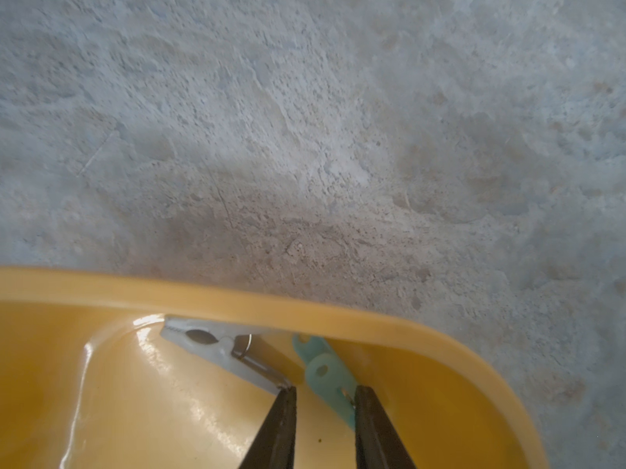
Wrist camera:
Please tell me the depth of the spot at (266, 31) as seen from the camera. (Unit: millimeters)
124 mm
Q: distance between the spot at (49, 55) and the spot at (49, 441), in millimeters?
141 mm
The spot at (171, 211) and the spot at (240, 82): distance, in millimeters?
61 mm
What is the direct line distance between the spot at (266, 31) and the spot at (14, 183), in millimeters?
119 mm
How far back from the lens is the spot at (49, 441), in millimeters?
100 mm
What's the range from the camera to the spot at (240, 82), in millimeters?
122 mm
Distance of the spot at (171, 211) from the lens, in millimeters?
117 mm
